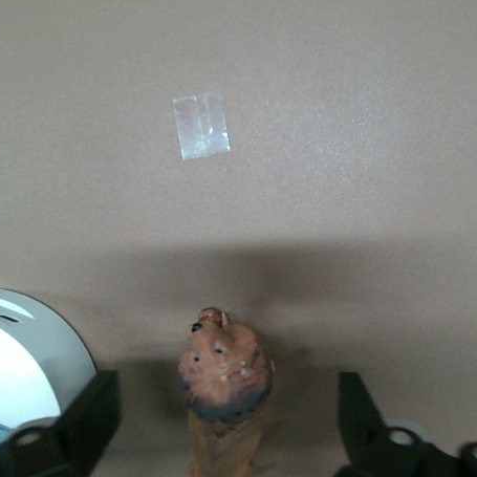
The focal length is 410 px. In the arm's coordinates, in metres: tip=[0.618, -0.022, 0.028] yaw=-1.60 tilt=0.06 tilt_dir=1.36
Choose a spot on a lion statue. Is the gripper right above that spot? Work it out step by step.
Lion statue: pixel (223, 393)
Going straight down, the gripper lands at: (229, 383)
Gap right in the image: about 0.001 m
Gap up in the image: about 0.006 m (measured in the arm's xy plane; from this camera angle, the point appears below the landing spot)
Image right, in the arm's axes = (cos(yaw), sin(yaw)) = (cos(-1.60), sin(-1.60)) = (-0.029, -1.000)
Image up, in the arm's axes = (-sin(yaw), cos(yaw)) = (1.000, -0.029)
Move = gap right * image right + gap up * image up = 0.001 * (-0.029, -1.000) + 0.006 * (1.000, -0.029) = (0.006, -0.001) m
New position = tip + move = (0.618, -0.022) + (0.006, -0.001) = (0.624, -0.023) m
Length of the move = sqrt(0.006^2 + (-0.001)^2) = 0.006 m
Lined up (within 0.02 m)? 0.006 < 0.02, so yes
